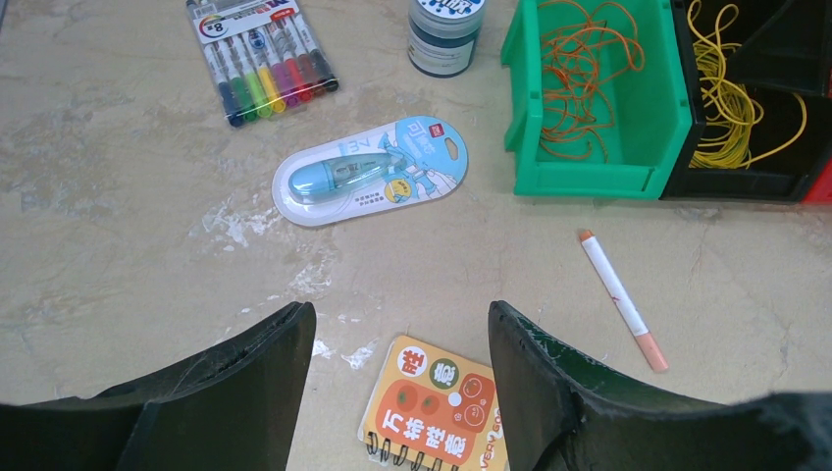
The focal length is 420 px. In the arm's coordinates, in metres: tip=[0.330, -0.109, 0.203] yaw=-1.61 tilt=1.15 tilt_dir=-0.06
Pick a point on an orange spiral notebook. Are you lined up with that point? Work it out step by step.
Orange spiral notebook: at (432, 424)
Going straight down, the gripper lands at: (398, 348)
Error right in the image ≈ 0.025 m
Error up in the image ≈ -0.053 m
Image right, in the arm's axes = (cos(yaw), sin(yaw)) = (cos(-1.61), sin(-1.61)) = (-0.039, -0.999)
Image up, in the arm's axes = (-sin(yaw), cos(yaw)) = (0.999, -0.039)
Move = error right * image right + error up * image up = 0.025 * (-0.039, -0.999) + (-0.053) * (0.999, -0.039) = (-0.054, -0.023) m
Goal = tip + move = (0.330, -0.109) + (-0.054, -0.023) = (0.276, -0.132) m
Length of the move = sqrt((-0.054)^2 + (-0.023)^2) = 0.059 m
Lined up (within 0.02 m)? 0.059 >= 0.02, so no
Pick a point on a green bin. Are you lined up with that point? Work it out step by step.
Green bin: at (649, 92)
Going straight down, the gripper lands at: (398, 348)
Error right in the image ≈ 0.199 m
Error up in the image ≈ 0.198 m
Image right, in the arm's axes = (cos(yaw), sin(yaw)) = (cos(-1.61), sin(-1.61)) = (-0.039, -0.999)
Image up, in the arm's axes = (-sin(yaw), cos(yaw)) = (0.999, -0.039)
Move = error right * image right + error up * image up = 0.199 * (-0.039, -0.999) + 0.198 * (0.999, -0.039) = (0.190, -0.207) m
Goal = tip + move = (0.330, -0.109) + (0.190, -0.207) = (0.520, -0.316) m
Length of the move = sqrt(0.190^2 + (-0.207)^2) = 0.281 m
Lined up (within 0.02 m)? 0.281 >= 0.02, so no
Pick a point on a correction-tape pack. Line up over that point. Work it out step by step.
Correction-tape pack: at (390, 167)
Going straight down, the gripper lands at: (398, 348)
Error right in the image ≈ -0.010 m
Error up in the image ≈ 0.150 m
Image right, in the arm's axes = (cos(yaw), sin(yaw)) = (cos(-1.61), sin(-1.61)) = (-0.039, -0.999)
Image up, in the arm's axes = (-sin(yaw), cos(yaw)) = (0.999, -0.039)
Move = error right * image right + error up * image up = -0.010 * (-0.039, -0.999) + 0.150 * (0.999, -0.039) = (0.150, 0.004) m
Goal = tip + move = (0.330, -0.109) + (0.150, 0.004) = (0.480, -0.105) m
Length of the move = sqrt(0.150^2 + 0.004^2) = 0.150 m
Lined up to begin with (within 0.02 m)? 0.150 >= 0.02, so no
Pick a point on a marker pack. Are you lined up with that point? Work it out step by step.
Marker pack: at (267, 63)
Going straight down, the gripper lands at: (398, 348)
Error right in the image ≈ -0.123 m
Error up in the image ≈ 0.244 m
Image right, in the arm's axes = (cos(yaw), sin(yaw)) = (cos(-1.61), sin(-1.61)) = (-0.039, -0.999)
Image up, in the arm's axes = (-sin(yaw), cos(yaw)) = (0.999, -0.039)
Move = error right * image right + error up * image up = -0.123 * (-0.039, -0.999) + 0.244 * (0.999, -0.039) = (0.249, 0.113) m
Goal = tip + move = (0.330, -0.109) + (0.249, 0.113) = (0.579, 0.004) m
Length of the move = sqrt(0.249^2 + 0.113^2) = 0.273 m
Lined up (within 0.02 m)? 0.273 >= 0.02, so no
